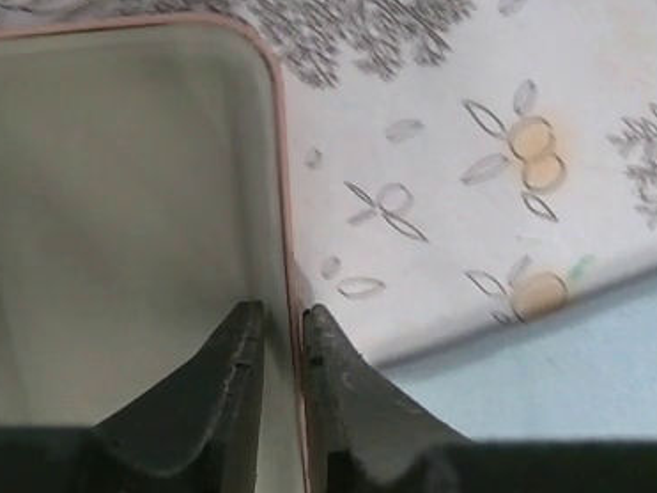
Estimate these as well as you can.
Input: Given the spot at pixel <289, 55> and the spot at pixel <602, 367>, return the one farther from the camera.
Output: spot at pixel <602, 367>
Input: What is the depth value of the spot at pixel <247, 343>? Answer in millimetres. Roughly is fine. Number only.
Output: 119
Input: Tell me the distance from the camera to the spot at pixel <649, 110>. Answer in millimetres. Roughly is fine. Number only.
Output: 150
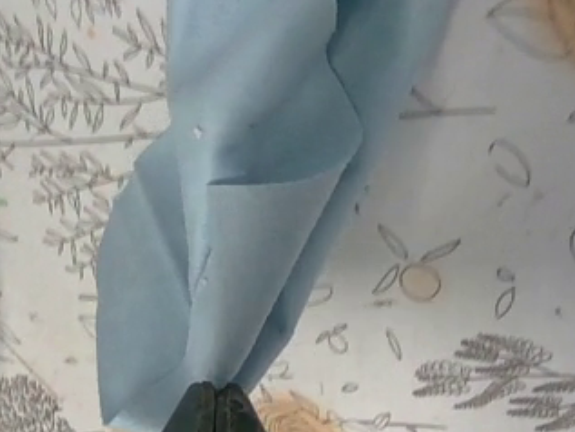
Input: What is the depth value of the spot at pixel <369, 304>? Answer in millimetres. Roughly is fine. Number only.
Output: 173
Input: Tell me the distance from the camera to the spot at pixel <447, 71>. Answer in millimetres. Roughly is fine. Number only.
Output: 147
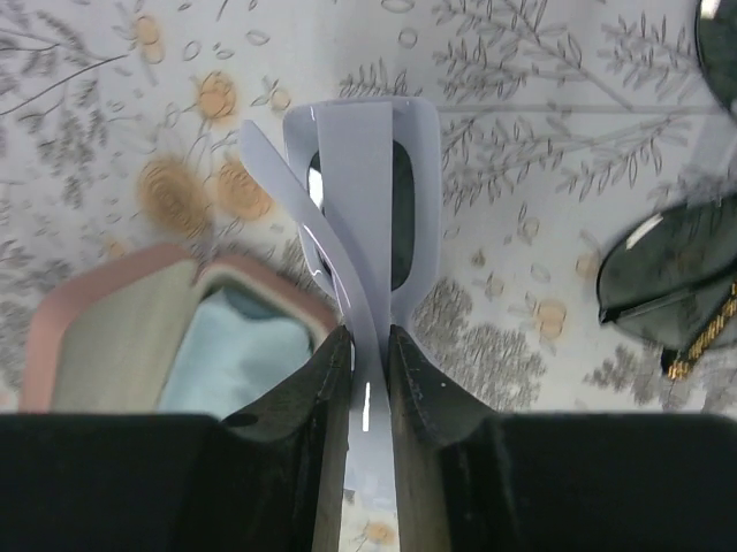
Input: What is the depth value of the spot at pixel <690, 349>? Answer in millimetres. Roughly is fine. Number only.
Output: 149
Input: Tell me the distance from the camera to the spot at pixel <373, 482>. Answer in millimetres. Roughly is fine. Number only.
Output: 156
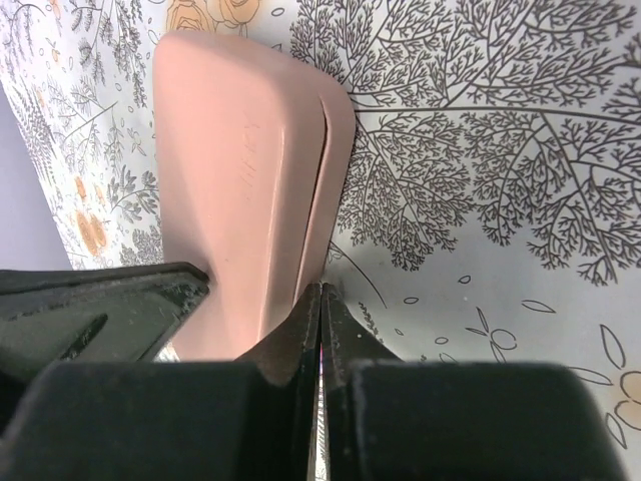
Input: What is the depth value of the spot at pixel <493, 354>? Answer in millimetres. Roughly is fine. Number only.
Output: 112
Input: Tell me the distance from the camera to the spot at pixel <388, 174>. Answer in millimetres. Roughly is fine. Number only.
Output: 116
